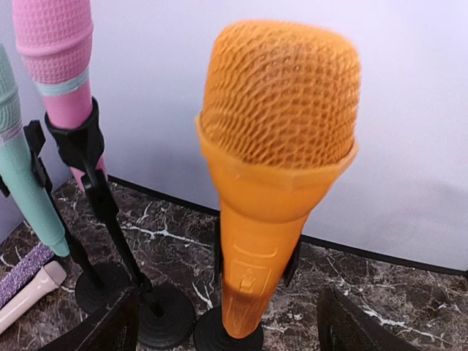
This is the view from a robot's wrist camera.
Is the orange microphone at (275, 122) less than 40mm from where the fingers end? No
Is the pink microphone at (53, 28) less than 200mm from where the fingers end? Yes
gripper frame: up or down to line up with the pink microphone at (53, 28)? Up
